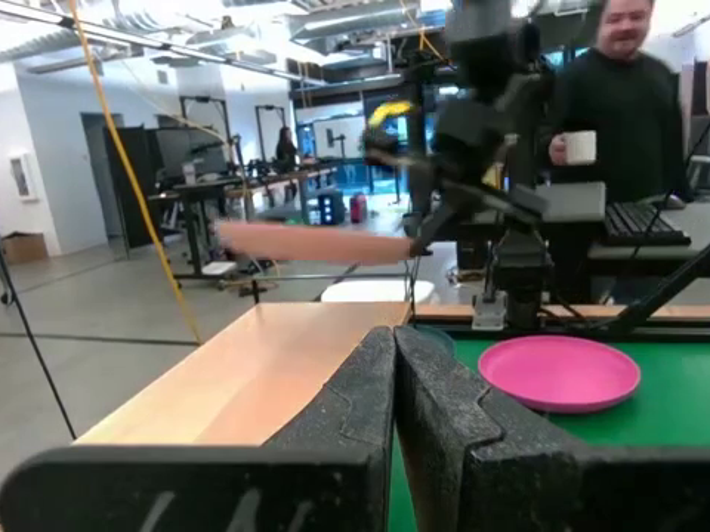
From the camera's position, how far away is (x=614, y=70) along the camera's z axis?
128.4 centimetres

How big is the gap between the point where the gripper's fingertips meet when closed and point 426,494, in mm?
35

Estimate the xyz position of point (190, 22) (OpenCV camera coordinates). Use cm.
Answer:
(-160.3, -236.1, 463.0)

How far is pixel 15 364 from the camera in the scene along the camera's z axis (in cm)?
290.4

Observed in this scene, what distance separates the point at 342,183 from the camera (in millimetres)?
5440

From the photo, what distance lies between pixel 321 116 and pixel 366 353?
5494mm

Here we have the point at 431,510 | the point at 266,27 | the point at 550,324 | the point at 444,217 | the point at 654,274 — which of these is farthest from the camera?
the point at 266,27

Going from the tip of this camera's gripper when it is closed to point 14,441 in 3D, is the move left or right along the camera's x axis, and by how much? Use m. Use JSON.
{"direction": "left", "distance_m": 1.520}

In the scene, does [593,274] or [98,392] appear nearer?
[593,274]

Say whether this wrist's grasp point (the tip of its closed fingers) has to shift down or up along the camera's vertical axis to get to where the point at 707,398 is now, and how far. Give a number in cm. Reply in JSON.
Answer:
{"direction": "down", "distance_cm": 13.6}

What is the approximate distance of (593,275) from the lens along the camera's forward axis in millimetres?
1021

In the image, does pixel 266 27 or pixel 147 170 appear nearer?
pixel 147 170

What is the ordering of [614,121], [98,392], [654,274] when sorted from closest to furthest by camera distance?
[654,274] → [614,121] → [98,392]

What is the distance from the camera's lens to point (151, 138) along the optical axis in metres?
4.024

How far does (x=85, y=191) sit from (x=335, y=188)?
122.54 inches

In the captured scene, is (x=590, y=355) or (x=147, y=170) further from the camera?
(x=147, y=170)

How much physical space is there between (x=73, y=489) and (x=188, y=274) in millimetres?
4428

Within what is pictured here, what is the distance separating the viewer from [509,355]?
2.231ft

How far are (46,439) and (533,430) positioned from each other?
2.552 m

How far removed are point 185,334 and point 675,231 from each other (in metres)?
2.834

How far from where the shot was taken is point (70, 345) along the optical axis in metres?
3.138

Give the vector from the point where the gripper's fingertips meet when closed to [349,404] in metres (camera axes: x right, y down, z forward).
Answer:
(-0.011, 0.000, -0.040)

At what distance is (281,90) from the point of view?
17.573 ft

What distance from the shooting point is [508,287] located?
30.84 inches

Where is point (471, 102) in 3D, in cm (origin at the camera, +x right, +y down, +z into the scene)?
(10.4, -14.7, 43.0)

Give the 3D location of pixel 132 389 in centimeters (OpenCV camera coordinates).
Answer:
(-115.5, 64.1, 246.1)

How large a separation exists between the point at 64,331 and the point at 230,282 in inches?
49.80
